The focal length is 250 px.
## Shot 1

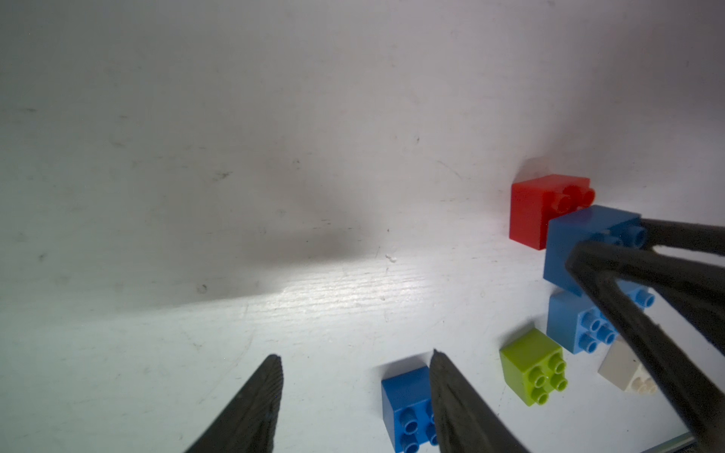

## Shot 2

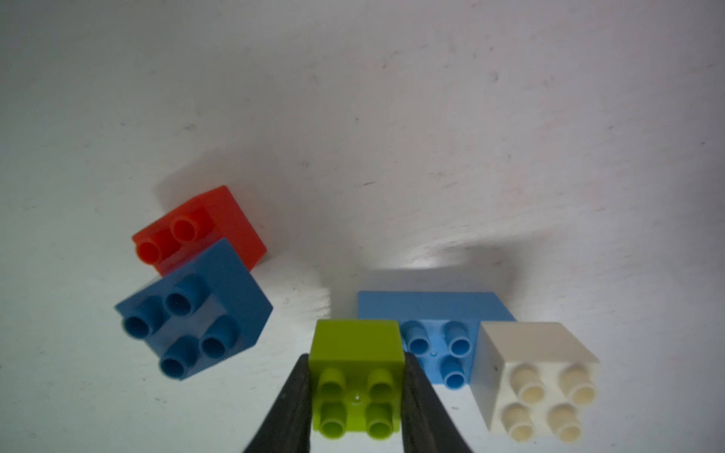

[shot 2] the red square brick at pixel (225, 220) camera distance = 8.9 cm
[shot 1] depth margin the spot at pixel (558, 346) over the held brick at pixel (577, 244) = 4.8 cm
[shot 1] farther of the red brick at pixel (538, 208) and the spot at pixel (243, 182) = The red brick at pixel (538, 208)
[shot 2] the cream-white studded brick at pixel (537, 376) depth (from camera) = 7.8 cm
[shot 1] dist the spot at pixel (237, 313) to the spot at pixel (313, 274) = 3.8 cm
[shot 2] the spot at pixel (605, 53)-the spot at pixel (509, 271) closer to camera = The spot at pixel (605, 53)
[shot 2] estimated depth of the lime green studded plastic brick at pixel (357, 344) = 8.6 cm
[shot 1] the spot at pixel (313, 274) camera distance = 12.1 cm
